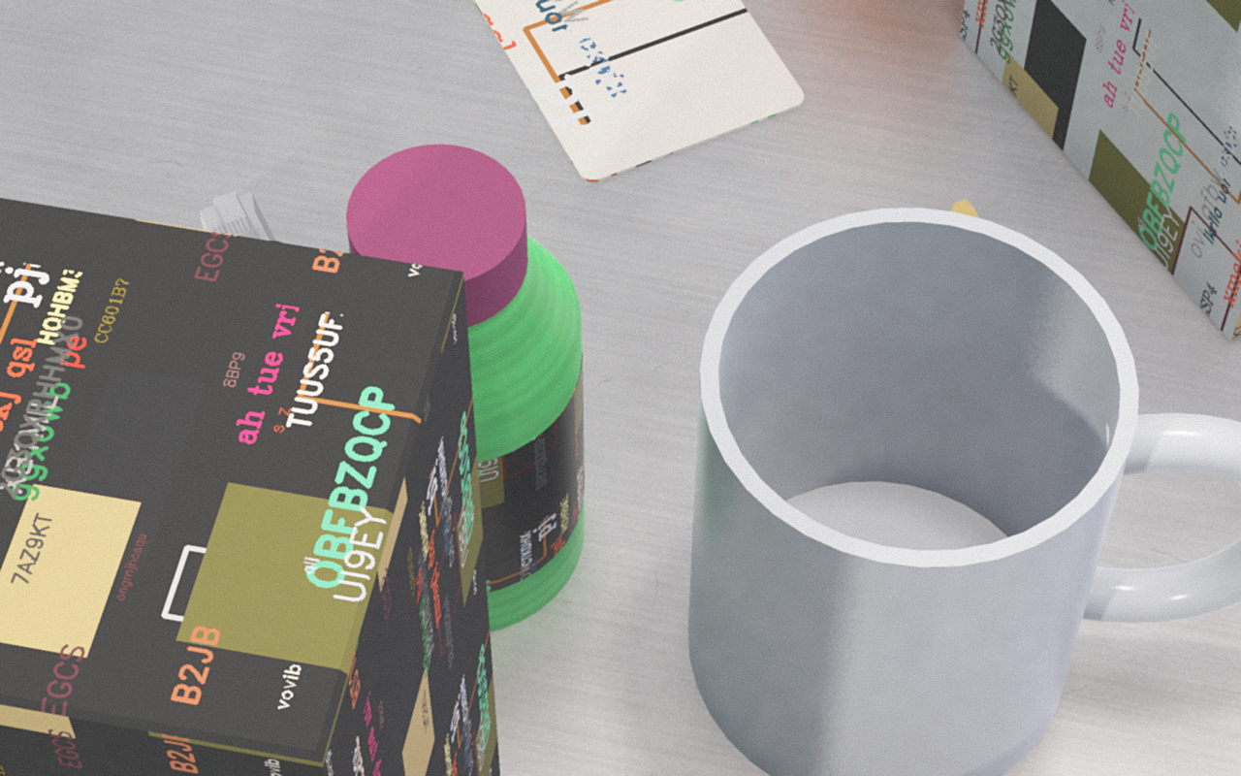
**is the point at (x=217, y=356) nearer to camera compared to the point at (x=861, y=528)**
Yes.

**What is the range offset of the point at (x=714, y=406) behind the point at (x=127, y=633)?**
16.3 centimetres.

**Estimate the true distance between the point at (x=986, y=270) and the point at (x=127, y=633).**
22.8 centimetres.

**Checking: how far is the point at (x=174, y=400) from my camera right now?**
30.4 centimetres.

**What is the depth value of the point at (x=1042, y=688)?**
48.8 centimetres.

